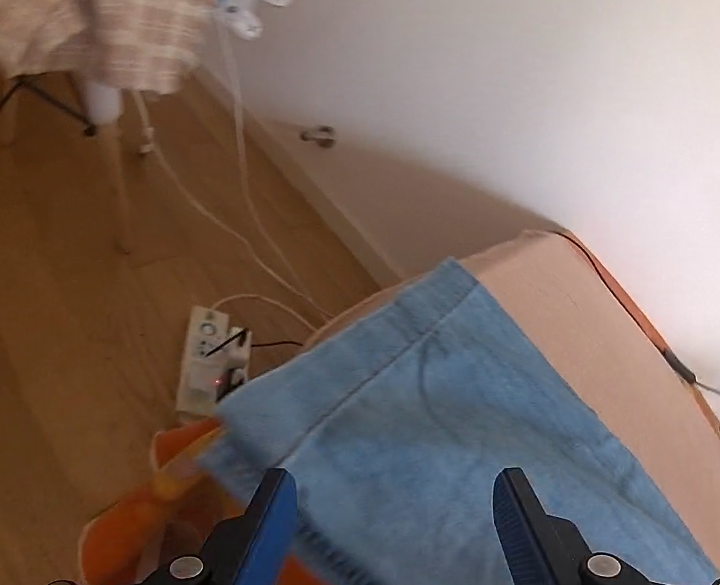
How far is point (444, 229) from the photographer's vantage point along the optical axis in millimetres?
787

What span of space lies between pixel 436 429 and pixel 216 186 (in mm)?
714

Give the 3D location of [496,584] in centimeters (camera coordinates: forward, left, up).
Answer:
(15.3, -5.4, -11.7)

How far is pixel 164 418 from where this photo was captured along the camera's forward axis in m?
0.484

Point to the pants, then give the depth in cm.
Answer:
(442,430), 20.3 cm

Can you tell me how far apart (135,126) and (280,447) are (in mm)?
844

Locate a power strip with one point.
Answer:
[206, 359]

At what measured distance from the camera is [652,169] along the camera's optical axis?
560 mm

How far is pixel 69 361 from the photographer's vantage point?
46.4 centimetres

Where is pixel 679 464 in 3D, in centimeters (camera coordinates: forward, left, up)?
(34.6, -31.2, -15.8)

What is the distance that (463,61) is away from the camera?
0.685 m

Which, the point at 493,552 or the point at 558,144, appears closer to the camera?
the point at 493,552

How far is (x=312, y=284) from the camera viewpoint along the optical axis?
77.0cm

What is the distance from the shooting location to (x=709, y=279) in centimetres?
53.9

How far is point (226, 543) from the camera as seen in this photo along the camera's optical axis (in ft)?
0.252

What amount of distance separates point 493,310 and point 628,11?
0.578 m

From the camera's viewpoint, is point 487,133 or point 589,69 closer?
point 589,69

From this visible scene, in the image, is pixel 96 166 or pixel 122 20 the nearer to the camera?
pixel 122 20

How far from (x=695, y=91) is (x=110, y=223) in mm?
875
